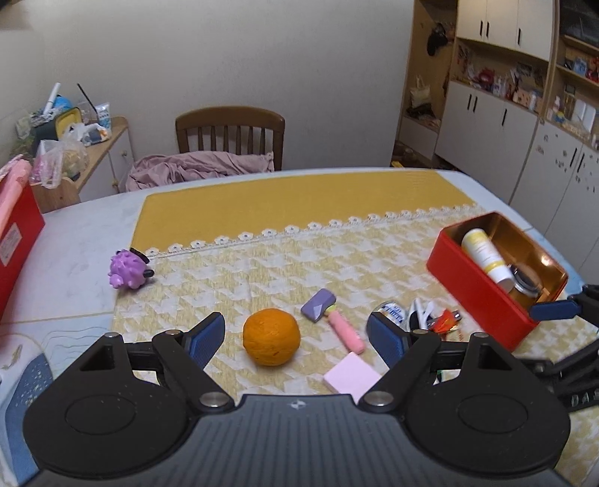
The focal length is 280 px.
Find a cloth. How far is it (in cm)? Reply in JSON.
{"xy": [152, 171], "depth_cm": 79.2}
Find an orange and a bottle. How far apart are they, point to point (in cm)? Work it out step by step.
Orange: pixel (271, 332), depth ≈ 23.2 cm
Bottle: pixel (477, 244), depth ≈ 34.3 cm
Difference in the image plane ≈ 29.2 cm
Depth difference = 34.3 − 23.2 = 11.1 cm
Total distance = √(difference in the image plane² + depth difference²) = √(29.2² + 11.1²) = 31.2 cm
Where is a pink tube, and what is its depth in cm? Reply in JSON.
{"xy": [341, 327], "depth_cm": 27.8}
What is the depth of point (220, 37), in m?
0.812
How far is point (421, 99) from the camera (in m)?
2.586
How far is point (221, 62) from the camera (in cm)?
88.3
